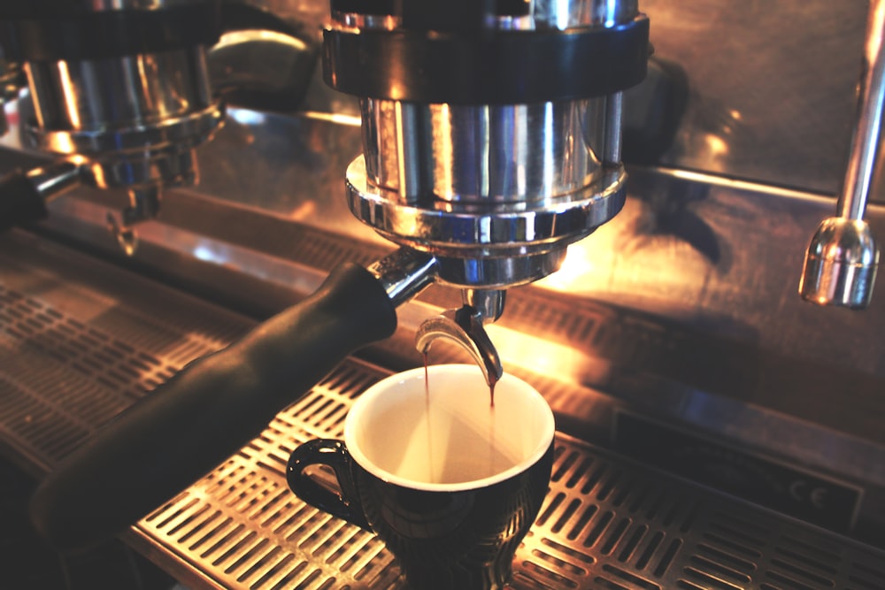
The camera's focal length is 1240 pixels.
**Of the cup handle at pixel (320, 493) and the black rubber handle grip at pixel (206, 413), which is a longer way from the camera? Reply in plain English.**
The cup handle, it's more distant.

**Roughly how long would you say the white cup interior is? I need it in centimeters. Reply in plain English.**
It's 6.7 cm long.

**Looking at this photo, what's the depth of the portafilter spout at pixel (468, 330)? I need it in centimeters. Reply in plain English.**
Approximately 35.0 cm.

